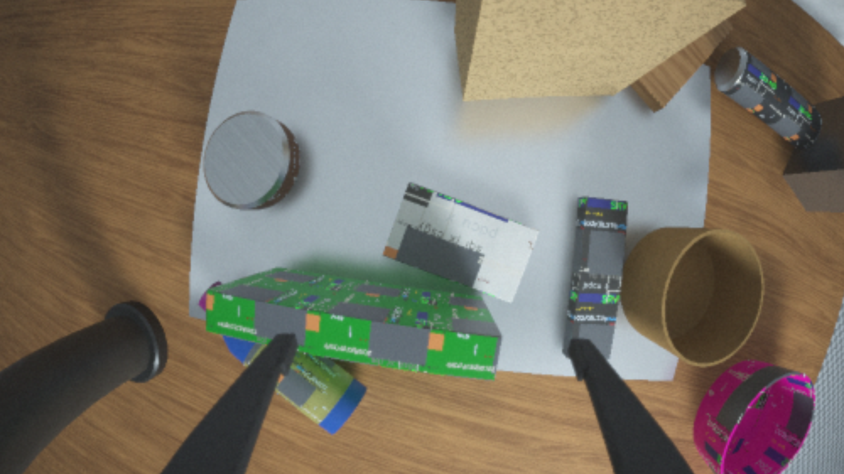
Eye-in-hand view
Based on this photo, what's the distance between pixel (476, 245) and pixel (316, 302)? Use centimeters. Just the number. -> 14.1
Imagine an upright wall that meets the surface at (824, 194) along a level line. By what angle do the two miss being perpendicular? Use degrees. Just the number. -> 90
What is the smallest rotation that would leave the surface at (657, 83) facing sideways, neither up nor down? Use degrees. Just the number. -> 89
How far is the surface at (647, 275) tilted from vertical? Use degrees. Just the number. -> 0
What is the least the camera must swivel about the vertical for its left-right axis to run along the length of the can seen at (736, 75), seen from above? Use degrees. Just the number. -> 21
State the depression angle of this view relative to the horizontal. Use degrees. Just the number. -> 86
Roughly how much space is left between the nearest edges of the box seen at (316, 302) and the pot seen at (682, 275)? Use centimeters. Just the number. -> 12.9
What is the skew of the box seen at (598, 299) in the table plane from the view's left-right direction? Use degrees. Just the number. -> 86
